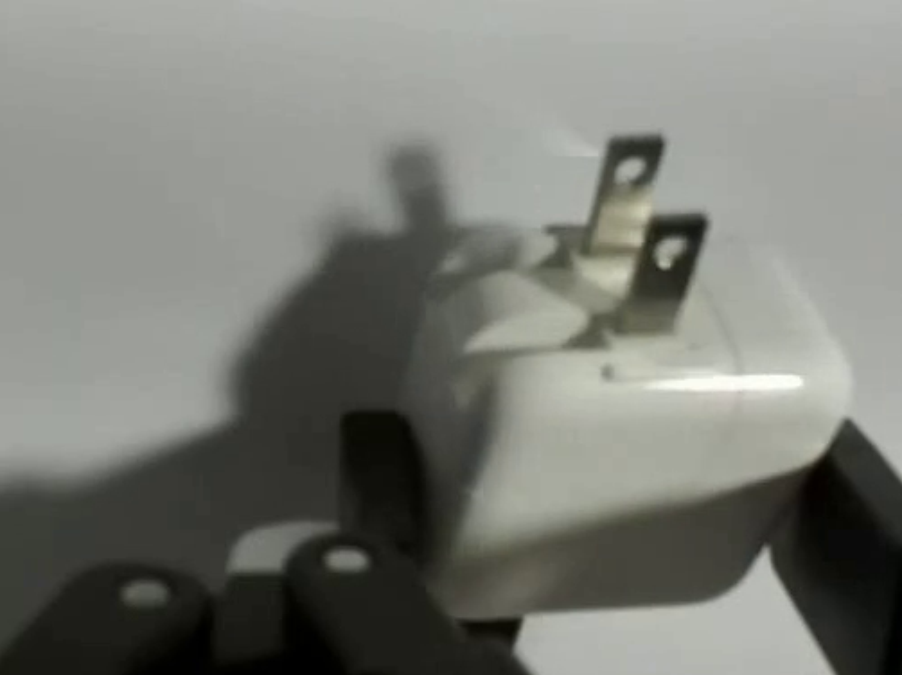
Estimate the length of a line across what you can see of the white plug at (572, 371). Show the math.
Actual size ~ 5.3 cm
Opposite edges: (481, 230), (717, 593)
Size in pixels = sqrt((717 - 481)**2 + (593 - 230)**2) = 433 px
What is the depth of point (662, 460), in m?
0.148
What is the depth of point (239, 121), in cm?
15.7
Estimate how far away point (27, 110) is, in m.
0.150
